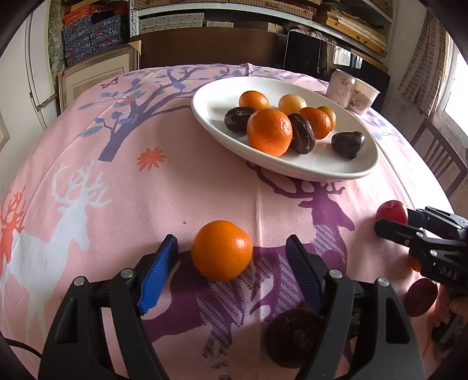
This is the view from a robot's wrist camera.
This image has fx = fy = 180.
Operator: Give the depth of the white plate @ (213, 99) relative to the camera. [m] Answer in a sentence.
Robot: The range from the camera to the white plate @ (213, 99) is 0.225 meters.
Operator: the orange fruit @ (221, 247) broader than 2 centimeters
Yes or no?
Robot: Yes
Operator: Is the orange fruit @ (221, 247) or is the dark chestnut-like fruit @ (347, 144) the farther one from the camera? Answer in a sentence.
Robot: Between the orange fruit @ (221, 247) and the dark chestnut-like fruit @ (347, 144), the more distant from the lens is the dark chestnut-like fruit.
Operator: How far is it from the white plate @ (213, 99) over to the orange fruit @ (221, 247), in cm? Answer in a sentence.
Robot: The distance from the white plate @ (213, 99) to the orange fruit @ (221, 247) is 20.7 centimeters.
